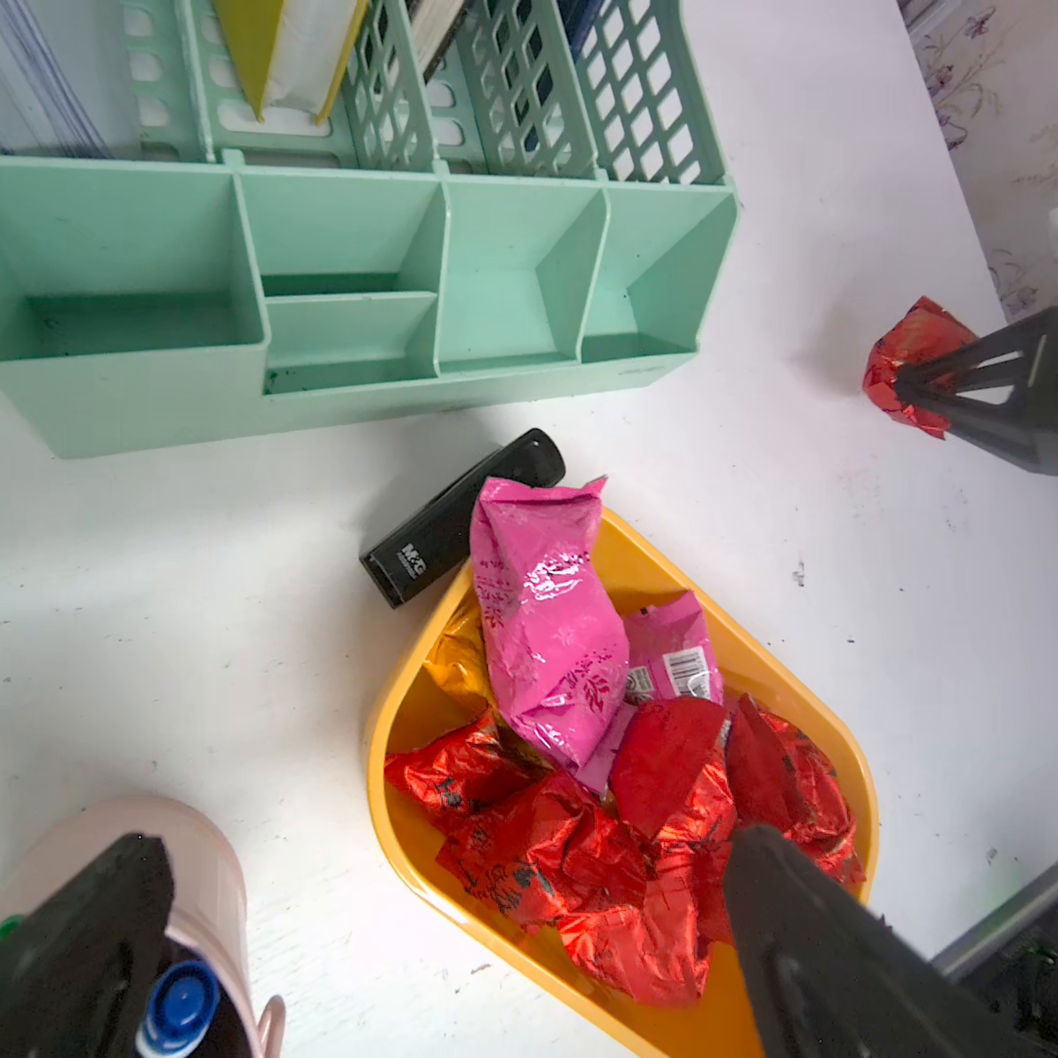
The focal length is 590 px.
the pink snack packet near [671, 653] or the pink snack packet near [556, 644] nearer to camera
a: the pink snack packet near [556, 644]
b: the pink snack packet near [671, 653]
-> a
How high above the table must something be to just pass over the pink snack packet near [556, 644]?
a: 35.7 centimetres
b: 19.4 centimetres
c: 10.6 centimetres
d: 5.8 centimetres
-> c
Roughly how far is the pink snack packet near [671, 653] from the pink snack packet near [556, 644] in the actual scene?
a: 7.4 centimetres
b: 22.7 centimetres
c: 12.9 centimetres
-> a
